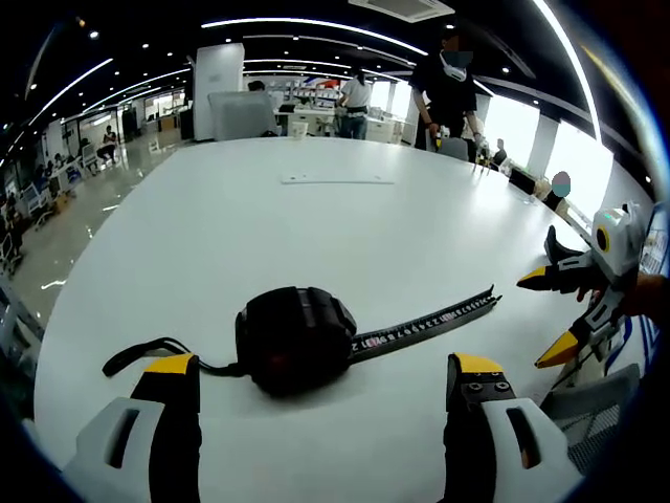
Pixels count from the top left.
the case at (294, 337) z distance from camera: 12.0 centimetres
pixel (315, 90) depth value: 467.7 centimetres
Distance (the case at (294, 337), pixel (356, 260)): 19.7 centimetres
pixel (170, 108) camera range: 345.5 centimetres
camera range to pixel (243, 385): 16.0 centimetres
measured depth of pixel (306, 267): 28.3 centimetres
